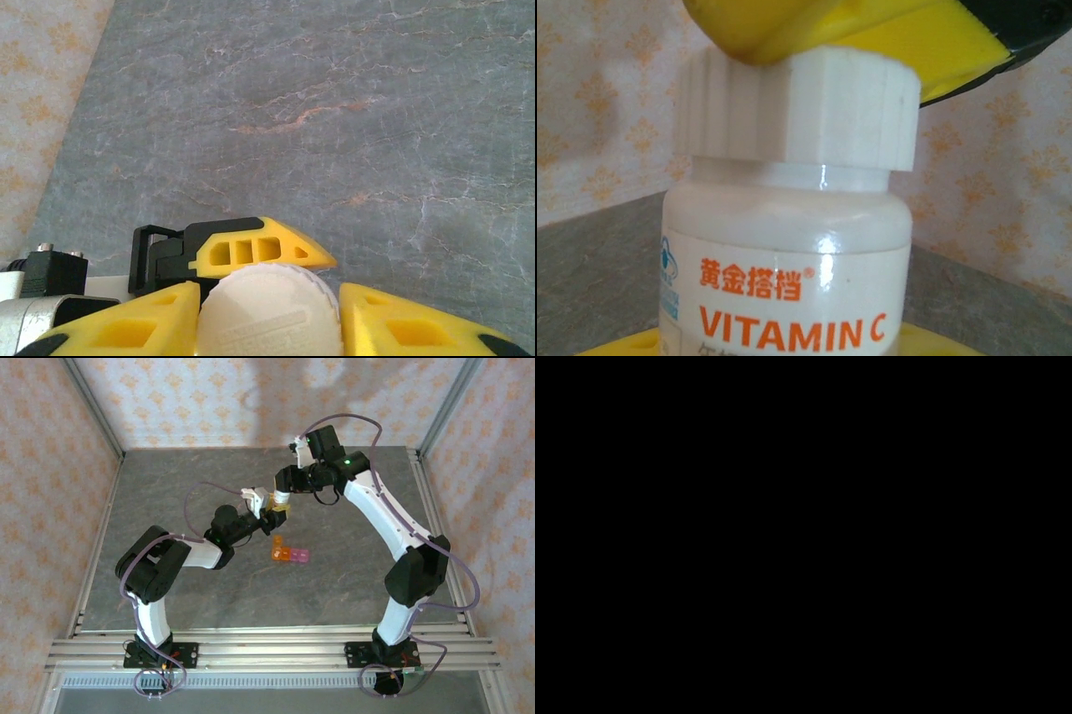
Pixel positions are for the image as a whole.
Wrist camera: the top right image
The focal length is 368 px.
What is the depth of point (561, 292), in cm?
35.7
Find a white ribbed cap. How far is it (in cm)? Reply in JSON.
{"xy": [801, 107], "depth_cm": 4.7}
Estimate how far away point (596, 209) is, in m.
0.519
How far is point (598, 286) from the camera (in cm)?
37.4
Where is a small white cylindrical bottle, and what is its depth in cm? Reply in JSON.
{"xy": [787, 285], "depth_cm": 4.8}
